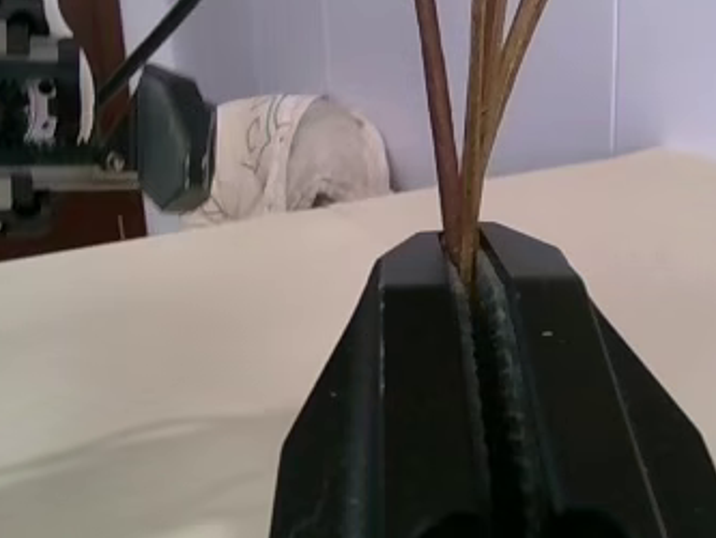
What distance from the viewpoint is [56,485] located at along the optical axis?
0.367 metres

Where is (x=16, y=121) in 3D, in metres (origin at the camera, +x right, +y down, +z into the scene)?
(-0.082, -0.036, 0.205)

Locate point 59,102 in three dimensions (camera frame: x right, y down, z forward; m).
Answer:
(-0.073, -0.041, 0.207)

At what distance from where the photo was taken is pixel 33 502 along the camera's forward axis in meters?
0.356

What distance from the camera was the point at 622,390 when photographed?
2.64 inches

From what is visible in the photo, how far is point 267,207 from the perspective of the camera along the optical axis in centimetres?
115.0

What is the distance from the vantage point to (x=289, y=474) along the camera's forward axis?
0.217 feet

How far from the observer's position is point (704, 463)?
64 mm

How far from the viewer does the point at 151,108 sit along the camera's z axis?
18.7 centimetres

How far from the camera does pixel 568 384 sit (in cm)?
6.7

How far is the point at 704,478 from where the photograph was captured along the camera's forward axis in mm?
63

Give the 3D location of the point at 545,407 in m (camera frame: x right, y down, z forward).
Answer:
(0.014, 0.010, 0.065)
